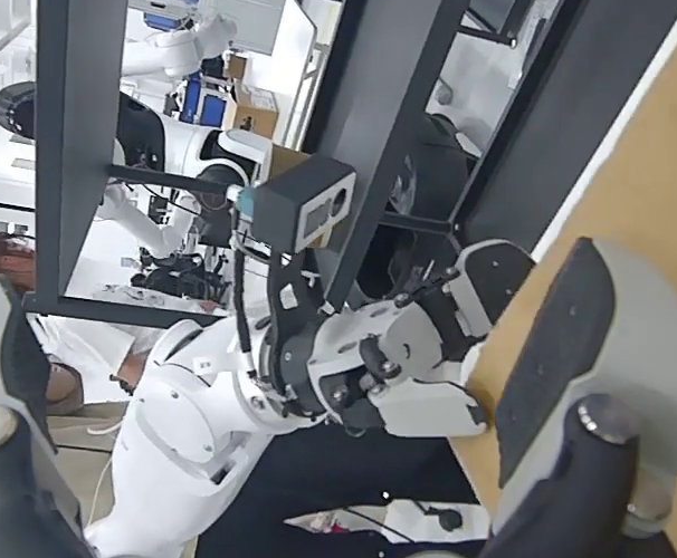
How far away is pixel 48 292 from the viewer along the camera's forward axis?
58.3cm

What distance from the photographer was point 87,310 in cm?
59.8

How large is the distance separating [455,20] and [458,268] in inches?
9.93

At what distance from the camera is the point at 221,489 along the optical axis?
39.9 centimetres

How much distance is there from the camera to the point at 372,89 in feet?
1.910

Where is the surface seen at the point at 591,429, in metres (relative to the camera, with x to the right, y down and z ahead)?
(0.033, 0.020, 0.075)

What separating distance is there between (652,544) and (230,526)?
871mm

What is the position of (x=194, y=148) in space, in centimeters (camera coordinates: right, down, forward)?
(-35.4, -30.0, 128.2)

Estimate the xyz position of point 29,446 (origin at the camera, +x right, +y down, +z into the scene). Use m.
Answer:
(-0.044, 0.025, 0.077)

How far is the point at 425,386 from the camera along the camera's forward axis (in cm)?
23.6

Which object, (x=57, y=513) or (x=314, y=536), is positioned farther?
(x=314, y=536)

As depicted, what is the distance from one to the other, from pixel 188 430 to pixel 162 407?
2.5 cm

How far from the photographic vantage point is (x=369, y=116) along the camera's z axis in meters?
0.584

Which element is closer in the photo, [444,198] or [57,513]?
[57,513]

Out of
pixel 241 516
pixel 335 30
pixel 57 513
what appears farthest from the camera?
pixel 241 516

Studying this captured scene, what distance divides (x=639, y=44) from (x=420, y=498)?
0.791 metres

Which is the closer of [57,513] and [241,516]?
[57,513]

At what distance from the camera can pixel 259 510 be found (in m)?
0.876

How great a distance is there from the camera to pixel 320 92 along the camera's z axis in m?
0.746

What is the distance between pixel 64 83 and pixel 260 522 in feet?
2.342

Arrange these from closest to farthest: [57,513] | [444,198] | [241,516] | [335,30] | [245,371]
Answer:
[57,513]
[245,371]
[335,30]
[241,516]
[444,198]

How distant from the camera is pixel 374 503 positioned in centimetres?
95.8

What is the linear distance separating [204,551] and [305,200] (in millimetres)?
728
